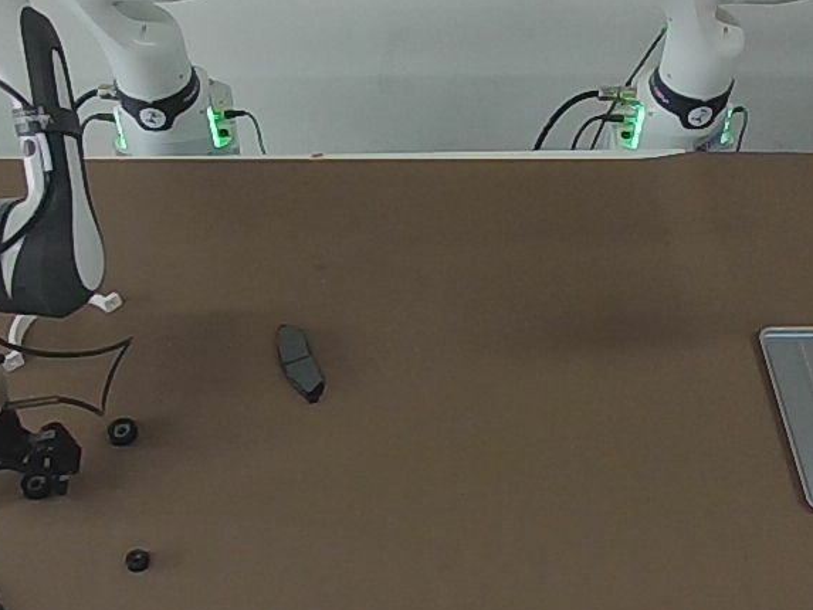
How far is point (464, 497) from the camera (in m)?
0.94
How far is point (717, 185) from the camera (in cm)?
121.2
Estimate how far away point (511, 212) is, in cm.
119.5
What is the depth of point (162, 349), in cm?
104.8
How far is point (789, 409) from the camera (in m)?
1.00
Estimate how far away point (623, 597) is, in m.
0.88
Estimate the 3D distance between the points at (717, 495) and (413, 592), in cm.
34.7
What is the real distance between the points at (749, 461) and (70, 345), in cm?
80.3
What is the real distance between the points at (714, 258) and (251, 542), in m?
0.68
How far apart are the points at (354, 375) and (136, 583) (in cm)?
32.5
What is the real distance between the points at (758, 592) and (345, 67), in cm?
138.5
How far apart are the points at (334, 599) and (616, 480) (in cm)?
32.9
